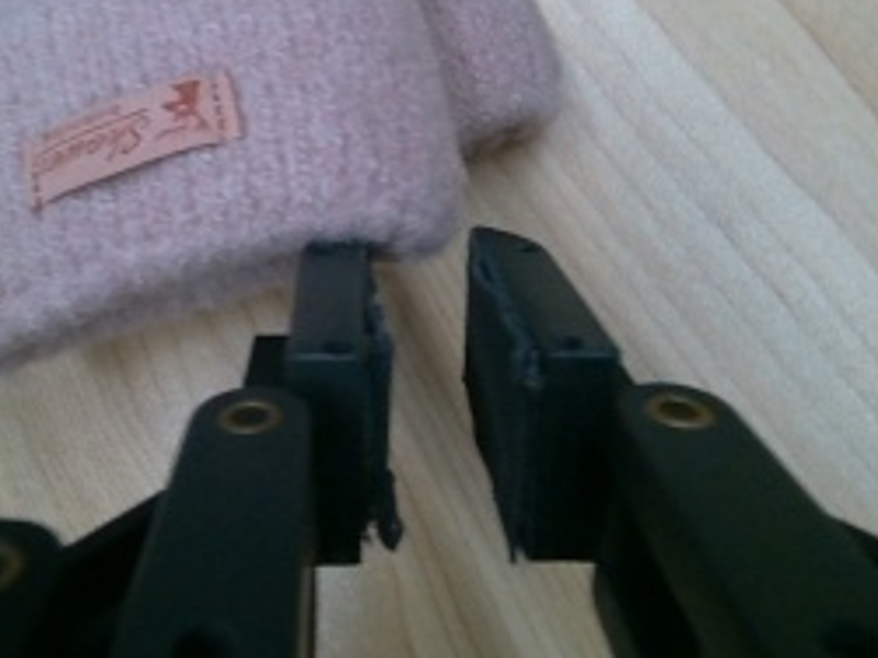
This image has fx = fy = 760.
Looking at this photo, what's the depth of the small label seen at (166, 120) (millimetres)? approximately 114 mm
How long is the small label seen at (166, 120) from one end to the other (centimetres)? approximately 3.3 cm
